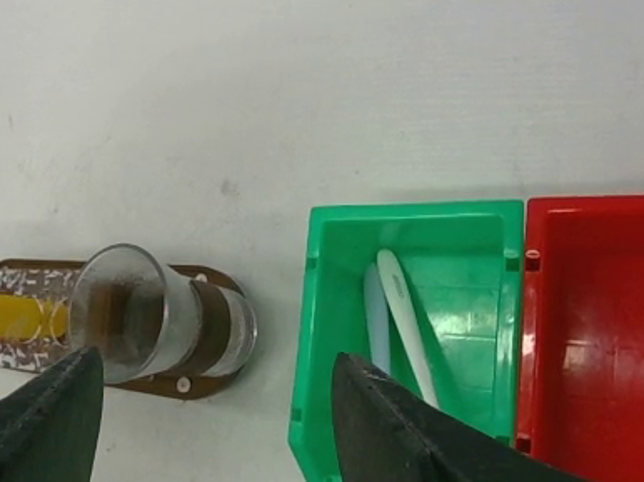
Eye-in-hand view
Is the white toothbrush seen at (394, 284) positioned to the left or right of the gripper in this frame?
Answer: right
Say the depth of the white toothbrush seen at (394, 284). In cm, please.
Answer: 42.4
